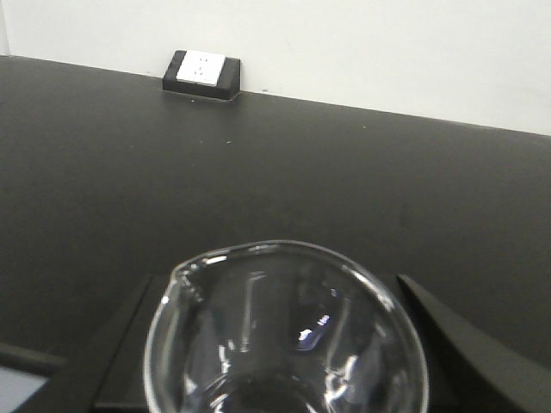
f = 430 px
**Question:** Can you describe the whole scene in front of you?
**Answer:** A clear, rounded, shiny object sits close to the camera at the bottom of the view, between dark gripper parts. Beyond it is a broad, dark, mostly empty surface with a small black box with a white top near its far edge. The background is plain and white.

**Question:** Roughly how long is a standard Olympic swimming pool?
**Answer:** A standard Olympic swimming pool is 50 metres long.

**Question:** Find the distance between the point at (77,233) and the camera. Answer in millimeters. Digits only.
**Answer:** 445

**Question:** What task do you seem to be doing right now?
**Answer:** I seem to be picking up or holding a clear, rounded object.

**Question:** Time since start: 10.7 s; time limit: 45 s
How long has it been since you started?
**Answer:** 10.7 seconds

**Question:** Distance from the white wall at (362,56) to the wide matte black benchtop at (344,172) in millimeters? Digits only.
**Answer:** 358

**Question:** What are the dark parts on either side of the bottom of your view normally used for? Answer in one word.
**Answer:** Gripping

